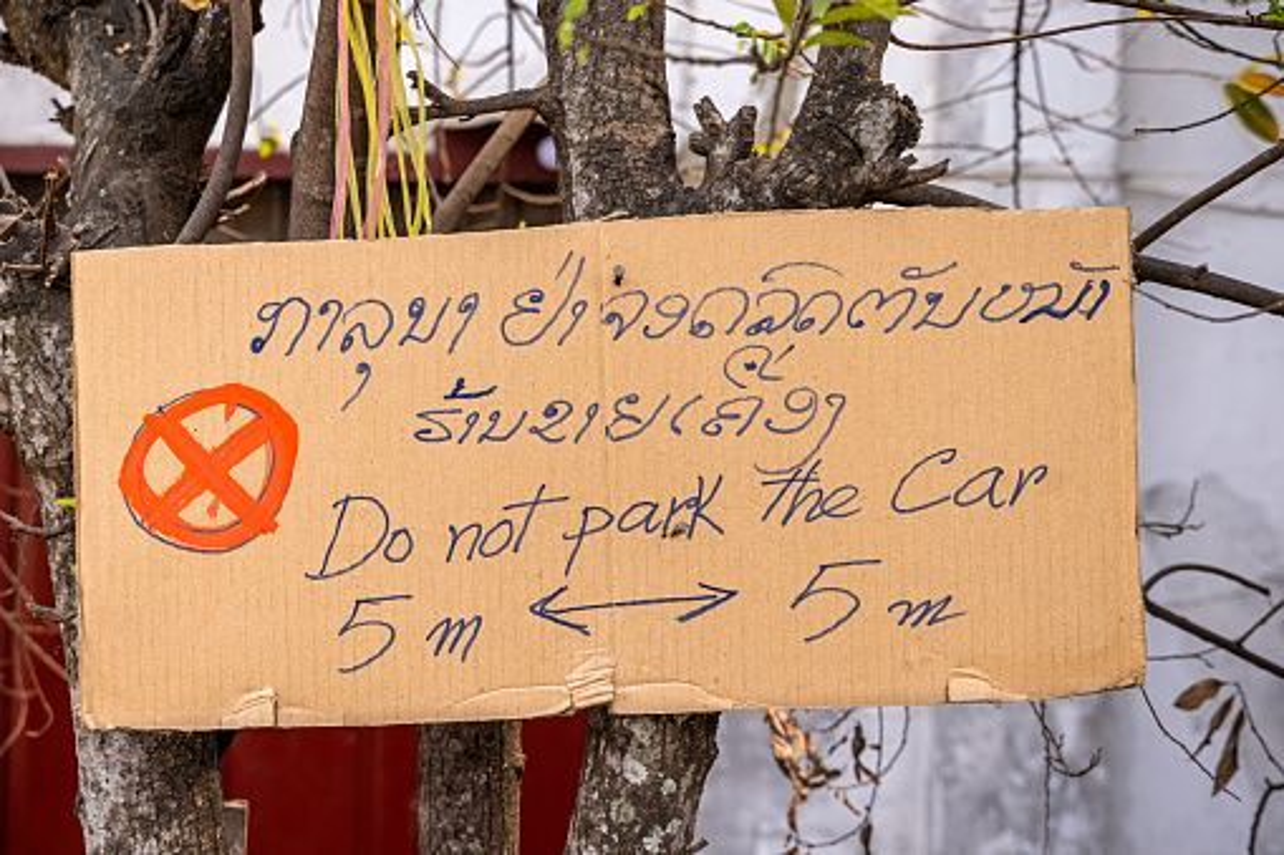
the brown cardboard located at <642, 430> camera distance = 1057mm
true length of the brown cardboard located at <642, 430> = 580mm
